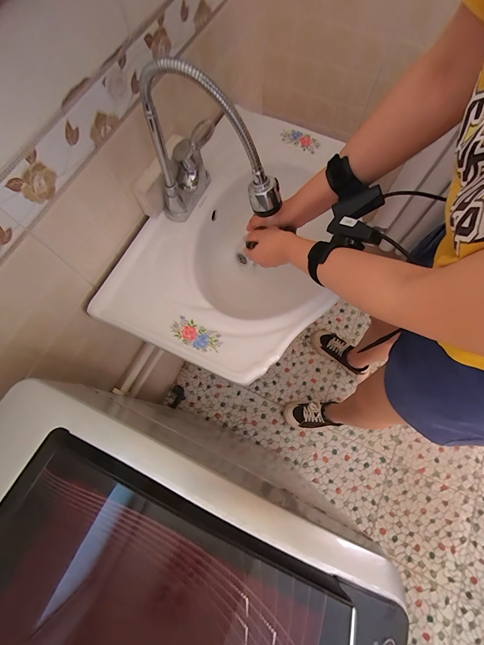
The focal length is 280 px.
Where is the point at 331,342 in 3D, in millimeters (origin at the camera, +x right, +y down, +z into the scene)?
(380, 85, 1180)

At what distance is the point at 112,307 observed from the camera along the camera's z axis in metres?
0.52

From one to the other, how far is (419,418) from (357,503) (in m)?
0.72

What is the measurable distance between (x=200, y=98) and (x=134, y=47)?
21.0 centimetres

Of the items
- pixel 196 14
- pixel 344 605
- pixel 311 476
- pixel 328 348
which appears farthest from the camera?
pixel 328 348

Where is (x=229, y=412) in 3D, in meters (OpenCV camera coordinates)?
(-0.050, 0.375, 1.159)

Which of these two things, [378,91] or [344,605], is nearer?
[344,605]

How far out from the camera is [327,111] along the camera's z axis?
2.597 ft

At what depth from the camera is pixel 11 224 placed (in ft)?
1.16

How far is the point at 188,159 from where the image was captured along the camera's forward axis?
0.52 meters

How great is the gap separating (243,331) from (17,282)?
34.9 cm

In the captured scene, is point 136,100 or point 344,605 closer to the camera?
point 344,605

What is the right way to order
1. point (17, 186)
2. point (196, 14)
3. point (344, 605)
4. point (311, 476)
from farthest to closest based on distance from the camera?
point (311, 476)
point (196, 14)
point (17, 186)
point (344, 605)

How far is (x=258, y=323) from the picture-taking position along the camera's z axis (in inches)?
20.17

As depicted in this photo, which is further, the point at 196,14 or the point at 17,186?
the point at 196,14

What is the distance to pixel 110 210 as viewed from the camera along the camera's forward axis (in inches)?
19.24

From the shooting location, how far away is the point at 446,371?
1.366ft

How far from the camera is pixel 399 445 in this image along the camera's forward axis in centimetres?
108.4

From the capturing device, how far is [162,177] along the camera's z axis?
1.753 feet

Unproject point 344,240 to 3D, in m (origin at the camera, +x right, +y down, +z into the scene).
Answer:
(0.141, -0.112, 0.382)

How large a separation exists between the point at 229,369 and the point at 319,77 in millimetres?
789

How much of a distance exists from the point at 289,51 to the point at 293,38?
0.076 feet

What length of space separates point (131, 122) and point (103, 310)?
321 mm
